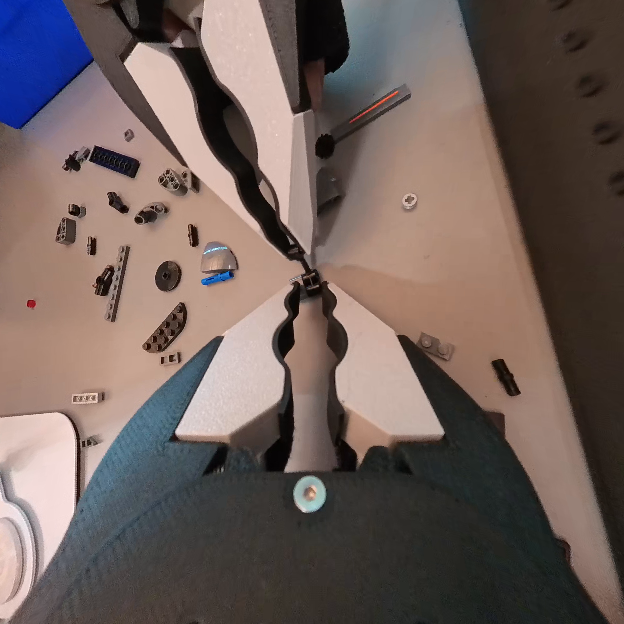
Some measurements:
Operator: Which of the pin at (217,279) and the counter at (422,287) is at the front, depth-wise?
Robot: the counter
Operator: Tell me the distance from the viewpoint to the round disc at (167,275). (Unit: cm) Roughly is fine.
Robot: approx. 20 centimeters
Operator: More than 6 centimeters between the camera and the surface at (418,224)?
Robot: yes
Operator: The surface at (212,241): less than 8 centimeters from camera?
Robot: no
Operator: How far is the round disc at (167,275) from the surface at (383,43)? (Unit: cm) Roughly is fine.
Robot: approx. 21 centimeters
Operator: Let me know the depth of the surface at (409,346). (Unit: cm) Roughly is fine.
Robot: approx. 9 centimeters
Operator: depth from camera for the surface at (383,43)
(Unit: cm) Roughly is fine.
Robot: approx. 16 centimeters
